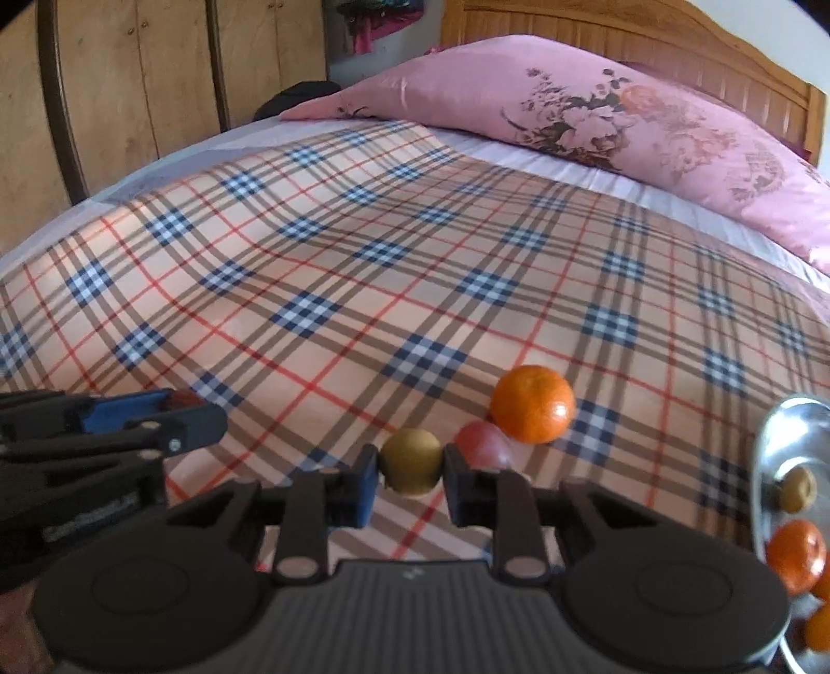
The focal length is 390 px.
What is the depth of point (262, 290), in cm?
29.0
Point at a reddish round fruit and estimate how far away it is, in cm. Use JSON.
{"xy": [484, 444], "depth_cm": 17.1}
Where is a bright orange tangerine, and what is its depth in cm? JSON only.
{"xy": [533, 409], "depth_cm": 17.8}
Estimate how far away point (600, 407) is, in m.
0.208
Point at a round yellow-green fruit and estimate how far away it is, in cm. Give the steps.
Position in the image: (411, 461)
Edge pixels: (410, 429), (410, 495)
Size in pixels = 495 − 429 = 66 px
Actual size ≈ 2.3 cm
Depth = focal length × actual size ÷ size in pixels = 390 × 2.3 ÷ 66 = 13.6 cm
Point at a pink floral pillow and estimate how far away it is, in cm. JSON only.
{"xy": [595, 114], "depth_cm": 53.3}
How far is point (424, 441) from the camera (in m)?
0.129
